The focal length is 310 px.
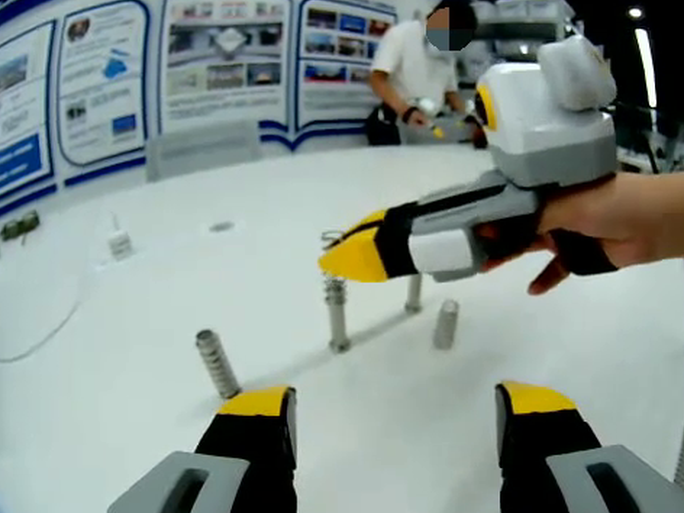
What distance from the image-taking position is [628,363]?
16.7cm

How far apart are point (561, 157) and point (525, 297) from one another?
8.32 inches

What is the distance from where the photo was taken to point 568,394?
161 millimetres

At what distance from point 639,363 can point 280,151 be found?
7.842ft

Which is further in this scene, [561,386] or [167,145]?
[167,145]

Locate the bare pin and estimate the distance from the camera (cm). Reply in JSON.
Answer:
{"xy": [335, 315], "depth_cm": 21.7}

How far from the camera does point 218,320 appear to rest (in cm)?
26.8

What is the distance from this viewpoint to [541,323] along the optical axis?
23.6 centimetres

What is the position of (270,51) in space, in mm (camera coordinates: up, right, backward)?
(1454, -578, -1823)

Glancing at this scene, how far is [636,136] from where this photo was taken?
2933 mm

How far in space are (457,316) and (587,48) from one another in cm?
21.6

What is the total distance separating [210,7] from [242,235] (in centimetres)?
205.9

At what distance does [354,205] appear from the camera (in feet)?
1.812

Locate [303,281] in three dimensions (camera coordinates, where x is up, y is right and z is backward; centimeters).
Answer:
(-2.7, -4.1, -32.6)

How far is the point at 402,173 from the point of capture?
0.798m

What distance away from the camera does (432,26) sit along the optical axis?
43.89 inches

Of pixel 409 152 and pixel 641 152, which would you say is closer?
pixel 409 152

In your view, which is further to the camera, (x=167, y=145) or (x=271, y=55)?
(x=271, y=55)
